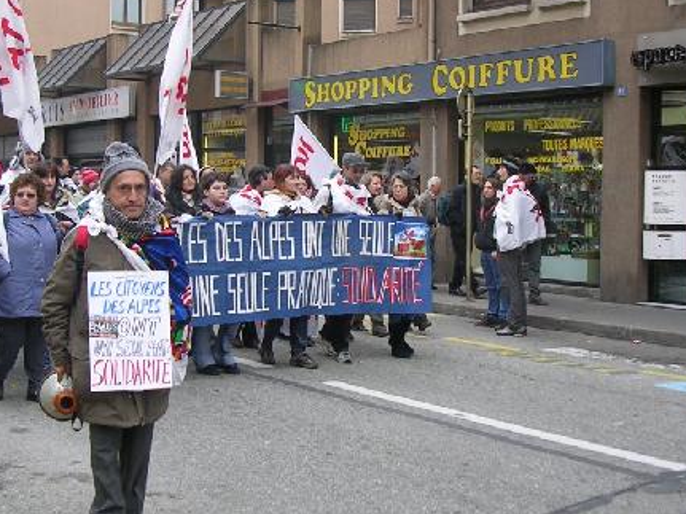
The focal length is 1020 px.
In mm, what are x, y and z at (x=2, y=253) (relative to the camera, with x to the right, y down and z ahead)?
(-2561, -24, 7636)

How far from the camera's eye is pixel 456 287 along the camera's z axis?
15.8 meters

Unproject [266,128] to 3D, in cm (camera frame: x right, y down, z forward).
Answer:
(-168, -284, 2229)

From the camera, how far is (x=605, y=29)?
1499cm

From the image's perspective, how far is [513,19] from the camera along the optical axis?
647 inches

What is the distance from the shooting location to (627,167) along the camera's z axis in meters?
14.7

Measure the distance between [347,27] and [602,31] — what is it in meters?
29.2

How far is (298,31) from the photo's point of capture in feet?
68.4

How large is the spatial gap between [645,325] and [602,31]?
492 centimetres

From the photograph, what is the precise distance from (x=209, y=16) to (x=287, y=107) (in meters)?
3.82

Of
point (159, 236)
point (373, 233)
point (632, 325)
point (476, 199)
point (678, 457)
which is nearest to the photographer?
point (159, 236)

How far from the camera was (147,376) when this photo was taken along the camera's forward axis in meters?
4.58

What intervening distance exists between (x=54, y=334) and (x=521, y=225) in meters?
7.75

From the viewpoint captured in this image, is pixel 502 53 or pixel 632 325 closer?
pixel 632 325

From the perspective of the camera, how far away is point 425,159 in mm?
18111

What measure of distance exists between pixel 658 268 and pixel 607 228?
927mm

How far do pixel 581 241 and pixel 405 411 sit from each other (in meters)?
8.82

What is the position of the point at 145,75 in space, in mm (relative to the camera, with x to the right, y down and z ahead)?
(-4875, -4483, 25007)

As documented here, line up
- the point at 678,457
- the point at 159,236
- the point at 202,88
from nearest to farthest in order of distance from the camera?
the point at 159,236, the point at 678,457, the point at 202,88

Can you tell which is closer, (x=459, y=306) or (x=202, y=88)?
(x=459, y=306)

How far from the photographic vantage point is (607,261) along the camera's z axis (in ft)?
49.5

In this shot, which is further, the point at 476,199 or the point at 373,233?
the point at 476,199

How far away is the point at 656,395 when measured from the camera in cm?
868
